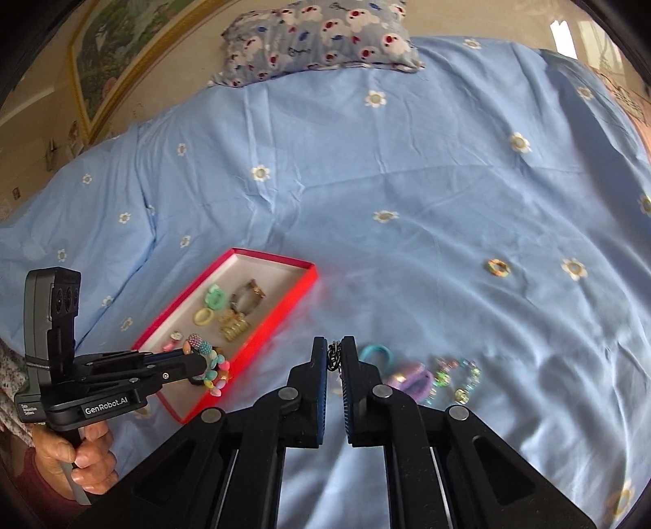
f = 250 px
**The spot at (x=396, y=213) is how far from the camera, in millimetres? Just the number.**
433

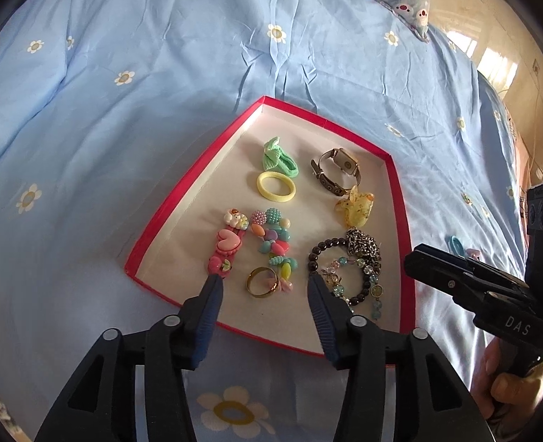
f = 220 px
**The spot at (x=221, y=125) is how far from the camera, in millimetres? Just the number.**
261

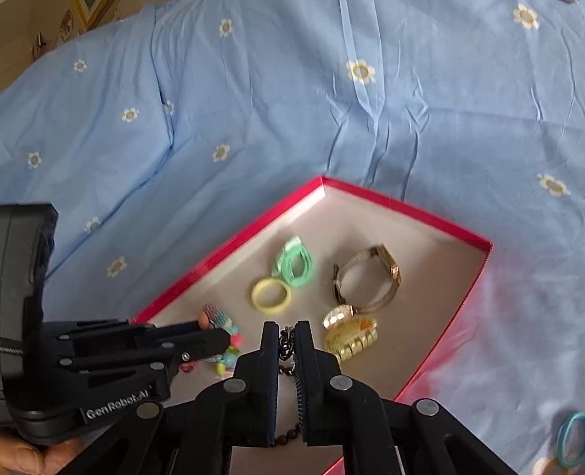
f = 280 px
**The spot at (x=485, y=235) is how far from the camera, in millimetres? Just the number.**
223

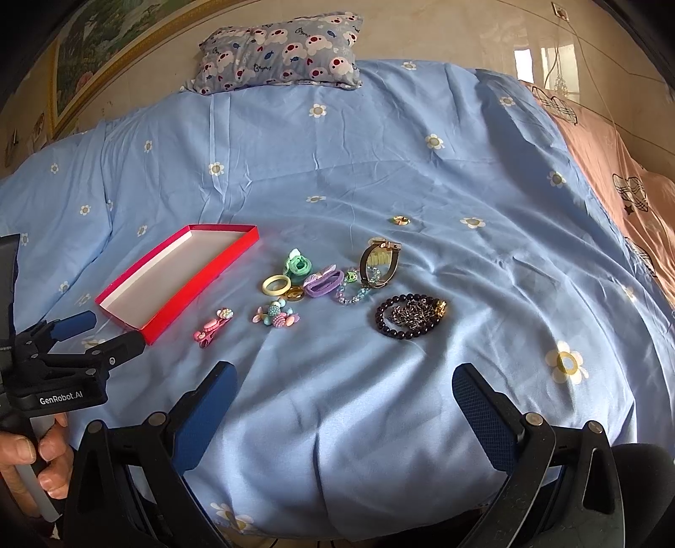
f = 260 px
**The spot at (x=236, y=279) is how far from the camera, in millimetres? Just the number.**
356

